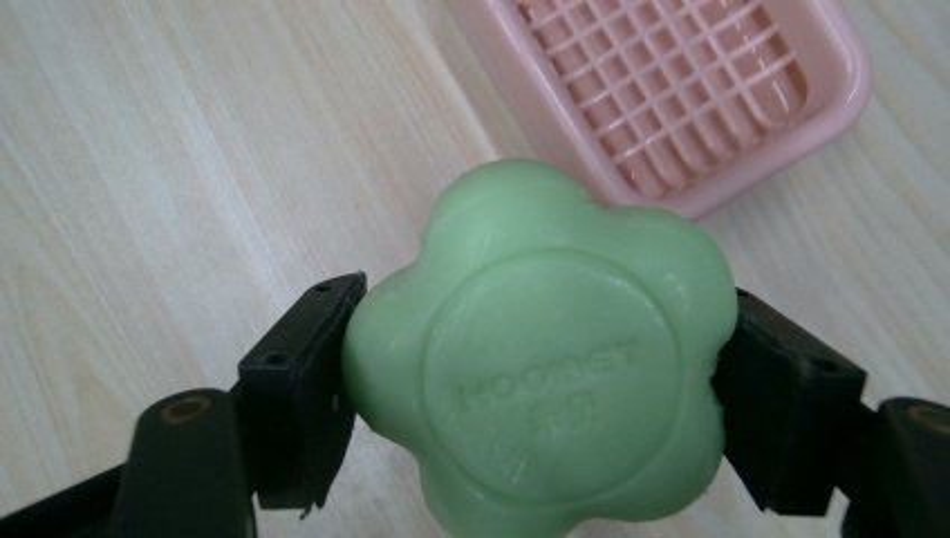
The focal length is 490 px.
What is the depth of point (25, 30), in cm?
17.1
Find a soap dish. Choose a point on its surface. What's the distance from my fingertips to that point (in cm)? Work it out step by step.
Where the fingertips would meet: at (512, 297), depth ~ 11.2 cm
Soap dish: at (673, 90), depth ~ 15.3 cm
Forward = object depth - fingertip depth = 15.3 - 11.2 = 4.1 cm
Right of the fingertips ~ 5.4 cm
Down from the fingertips ~ -6.2 cm
Total distance = sqrt(forward**2 + right**2 + down**2) = sqrt(4.1**2 + 5.4**2 + (-6.2)**2) = 9.2 cm
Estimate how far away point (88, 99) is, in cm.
17.0
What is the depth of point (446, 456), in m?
0.06
